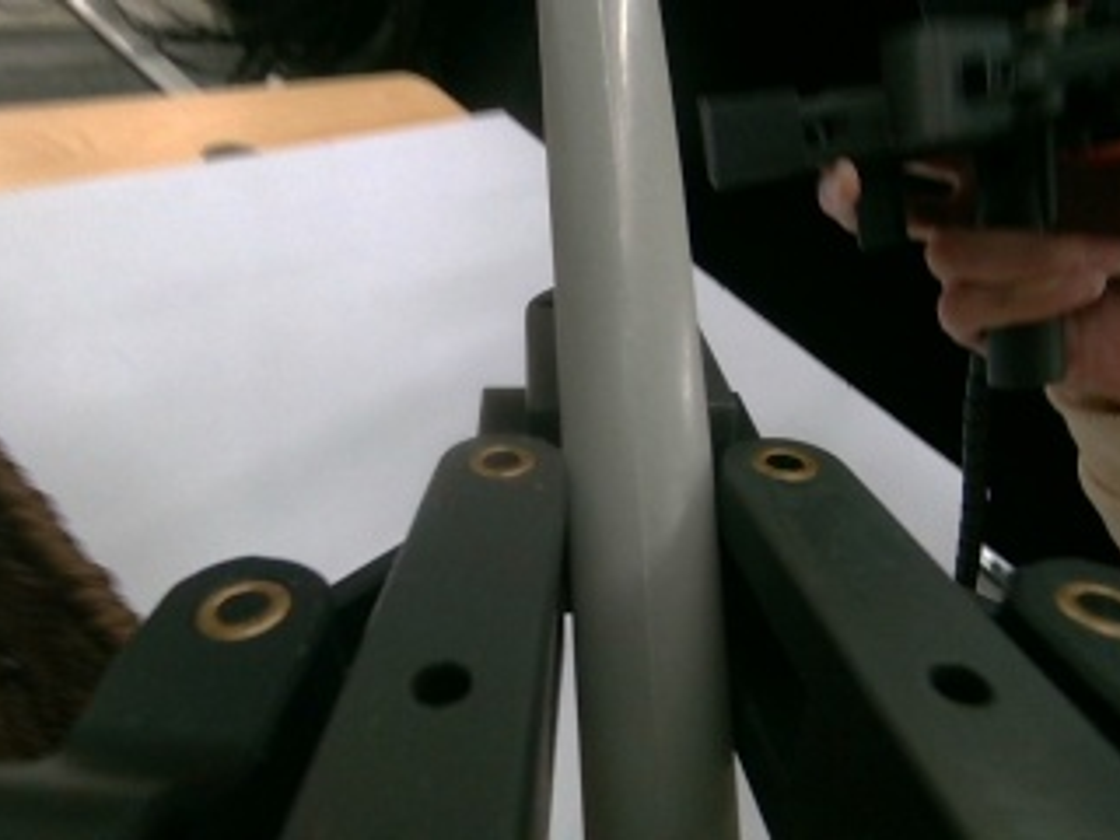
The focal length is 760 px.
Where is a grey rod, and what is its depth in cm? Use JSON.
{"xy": [635, 439], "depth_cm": 8.3}
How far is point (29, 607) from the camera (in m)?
0.18
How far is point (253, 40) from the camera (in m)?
2.04
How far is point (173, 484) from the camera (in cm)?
30.5
